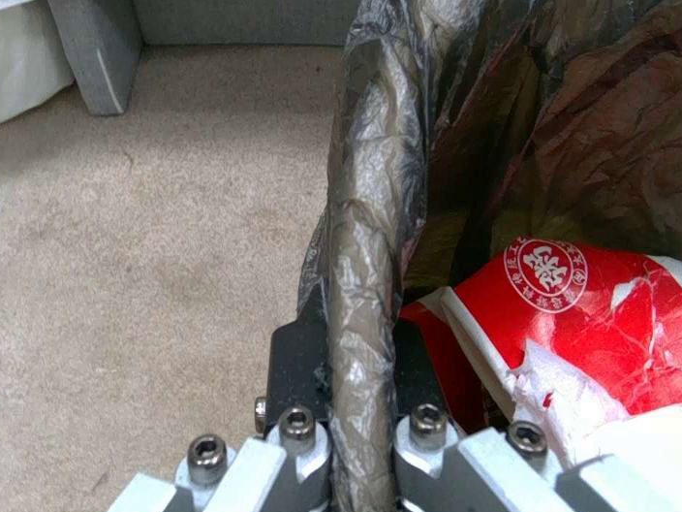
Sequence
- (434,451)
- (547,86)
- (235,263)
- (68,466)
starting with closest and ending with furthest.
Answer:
(434,451)
(547,86)
(68,466)
(235,263)

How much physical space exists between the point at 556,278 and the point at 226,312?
0.396 meters

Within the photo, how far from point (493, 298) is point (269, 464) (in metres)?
0.149

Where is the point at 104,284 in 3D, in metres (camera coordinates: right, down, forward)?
(-0.289, 0.026, 0.550)

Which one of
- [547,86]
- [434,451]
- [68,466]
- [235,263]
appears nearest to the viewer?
[434,451]

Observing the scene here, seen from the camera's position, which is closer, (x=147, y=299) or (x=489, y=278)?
(x=489, y=278)

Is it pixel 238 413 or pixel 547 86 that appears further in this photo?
pixel 238 413

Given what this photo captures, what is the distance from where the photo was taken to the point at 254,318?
53.2cm

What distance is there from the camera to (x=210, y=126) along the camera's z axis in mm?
690

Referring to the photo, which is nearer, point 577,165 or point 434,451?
point 434,451

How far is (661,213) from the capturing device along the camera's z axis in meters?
0.221

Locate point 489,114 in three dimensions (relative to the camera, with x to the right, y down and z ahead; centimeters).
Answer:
(5.5, -3.9, 18.3)

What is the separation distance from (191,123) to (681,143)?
62.0cm

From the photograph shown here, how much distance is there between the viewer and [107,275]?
1.821ft

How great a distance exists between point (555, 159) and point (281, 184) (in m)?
0.462

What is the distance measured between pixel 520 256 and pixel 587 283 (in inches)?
1.10

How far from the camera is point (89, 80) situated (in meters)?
0.656

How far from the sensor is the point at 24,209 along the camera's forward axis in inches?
23.77

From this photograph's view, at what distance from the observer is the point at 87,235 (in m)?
0.586

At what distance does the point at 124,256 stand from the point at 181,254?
7.3 centimetres

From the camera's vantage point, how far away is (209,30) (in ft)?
2.525

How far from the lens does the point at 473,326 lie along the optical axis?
205 millimetres

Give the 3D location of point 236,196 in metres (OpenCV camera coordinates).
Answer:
(-0.141, -0.059, 0.624)
